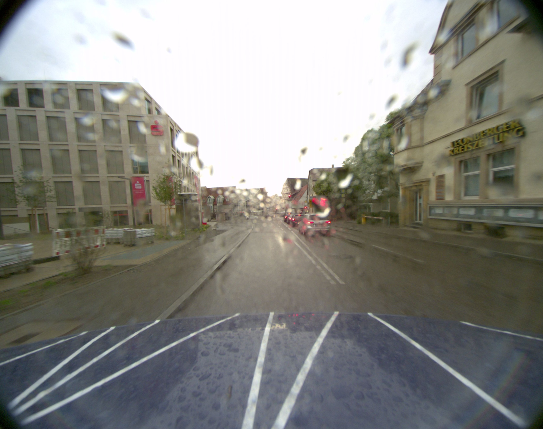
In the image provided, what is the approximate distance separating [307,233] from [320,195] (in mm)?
26654

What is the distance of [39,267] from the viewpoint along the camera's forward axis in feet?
21.1

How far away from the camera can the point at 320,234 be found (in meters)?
13.4

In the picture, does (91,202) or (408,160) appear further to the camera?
(91,202)

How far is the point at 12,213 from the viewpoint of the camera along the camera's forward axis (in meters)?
21.9

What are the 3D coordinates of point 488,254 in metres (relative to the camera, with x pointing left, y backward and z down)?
(-7.05, -6.23, 1.24)

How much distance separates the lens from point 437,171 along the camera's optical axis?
1074 centimetres

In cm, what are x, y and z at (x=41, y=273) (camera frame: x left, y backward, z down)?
(698, -576, 172)

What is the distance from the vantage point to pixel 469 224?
9029 millimetres

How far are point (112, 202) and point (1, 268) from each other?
2345 centimetres

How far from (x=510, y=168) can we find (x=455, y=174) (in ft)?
7.13

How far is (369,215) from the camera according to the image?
21431 mm

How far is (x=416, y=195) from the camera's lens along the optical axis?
1311 cm

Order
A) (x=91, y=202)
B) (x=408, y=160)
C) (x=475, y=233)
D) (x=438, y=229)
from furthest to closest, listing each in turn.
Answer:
(x=91, y=202)
(x=408, y=160)
(x=438, y=229)
(x=475, y=233)

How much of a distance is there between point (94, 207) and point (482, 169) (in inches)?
1364

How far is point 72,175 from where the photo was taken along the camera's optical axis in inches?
898

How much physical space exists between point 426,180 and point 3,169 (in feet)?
135

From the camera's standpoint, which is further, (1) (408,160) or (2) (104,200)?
(2) (104,200)

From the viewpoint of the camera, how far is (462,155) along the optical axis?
9293mm

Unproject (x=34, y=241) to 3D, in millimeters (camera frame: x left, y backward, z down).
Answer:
(15239, -12190, 1577)

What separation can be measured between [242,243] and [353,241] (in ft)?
19.7

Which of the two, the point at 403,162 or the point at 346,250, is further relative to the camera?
the point at 403,162

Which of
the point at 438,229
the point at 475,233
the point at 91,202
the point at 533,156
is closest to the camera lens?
the point at 533,156
